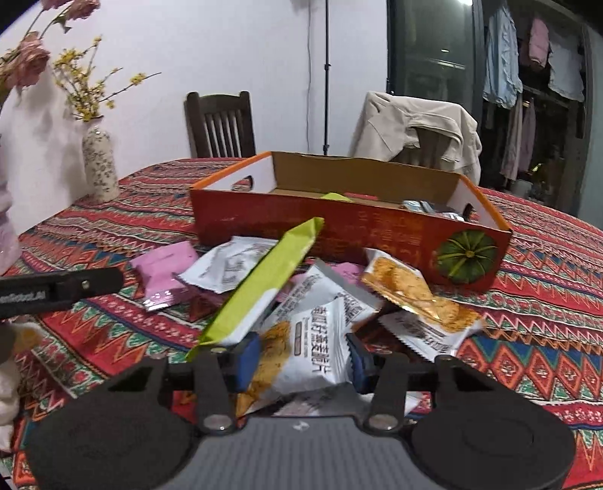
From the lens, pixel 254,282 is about 0.161 m away.
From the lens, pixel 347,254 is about 0.262 m away.
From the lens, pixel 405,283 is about 0.200 m away.
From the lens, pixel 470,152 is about 0.971 m away.
